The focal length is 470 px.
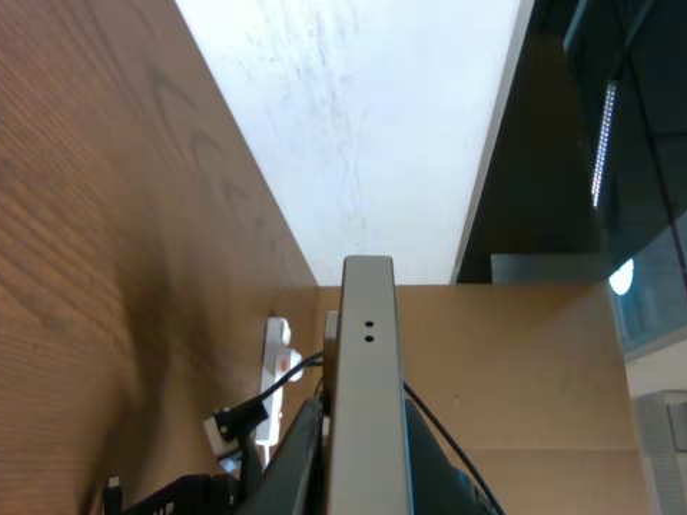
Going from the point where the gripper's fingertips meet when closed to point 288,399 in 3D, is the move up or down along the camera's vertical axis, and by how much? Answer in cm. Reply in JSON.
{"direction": "down", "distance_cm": 25.8}

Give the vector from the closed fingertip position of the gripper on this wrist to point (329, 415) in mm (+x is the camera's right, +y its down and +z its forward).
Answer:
(-8, -7, -15)

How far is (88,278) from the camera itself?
359 mm

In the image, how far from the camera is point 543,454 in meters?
0.99

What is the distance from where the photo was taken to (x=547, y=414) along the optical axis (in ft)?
3.39

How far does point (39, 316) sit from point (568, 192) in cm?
93.6

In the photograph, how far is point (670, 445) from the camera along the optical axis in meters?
2.77

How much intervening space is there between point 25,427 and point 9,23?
24.6 centimetres

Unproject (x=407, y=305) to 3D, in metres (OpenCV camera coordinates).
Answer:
(0.169, 0.126, 1.216)

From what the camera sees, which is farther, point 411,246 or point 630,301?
point 630,301

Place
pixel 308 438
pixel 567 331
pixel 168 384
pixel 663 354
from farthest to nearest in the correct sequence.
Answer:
pixel 663 354
pixel 567 331
pixel 168 384
pixel 308 438

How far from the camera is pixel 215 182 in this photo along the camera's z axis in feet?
1.96

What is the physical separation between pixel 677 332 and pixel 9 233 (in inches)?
93.68

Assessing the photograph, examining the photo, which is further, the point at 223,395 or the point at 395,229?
the point at 395,229

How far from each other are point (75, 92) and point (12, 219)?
4.31 inches

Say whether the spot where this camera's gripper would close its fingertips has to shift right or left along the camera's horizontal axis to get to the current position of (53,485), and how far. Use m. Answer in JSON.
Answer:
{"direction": "left", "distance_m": 0.200}

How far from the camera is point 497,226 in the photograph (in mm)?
1032

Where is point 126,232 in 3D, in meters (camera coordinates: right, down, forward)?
(-0.183, -0.021, 0.406)

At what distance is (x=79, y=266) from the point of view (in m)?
0.35

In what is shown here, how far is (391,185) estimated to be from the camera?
81.0cm

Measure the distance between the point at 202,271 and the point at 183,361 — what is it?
108mm

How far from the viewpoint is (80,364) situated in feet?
1.15

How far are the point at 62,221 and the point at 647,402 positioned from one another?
359.4 cm

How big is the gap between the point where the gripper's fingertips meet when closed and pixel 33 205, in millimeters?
301

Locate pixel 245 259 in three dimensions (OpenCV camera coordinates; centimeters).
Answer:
(-14.5, 0.3, 70.9)

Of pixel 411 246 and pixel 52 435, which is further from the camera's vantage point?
pixel 411 246

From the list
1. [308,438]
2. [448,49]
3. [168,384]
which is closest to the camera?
[308,438]
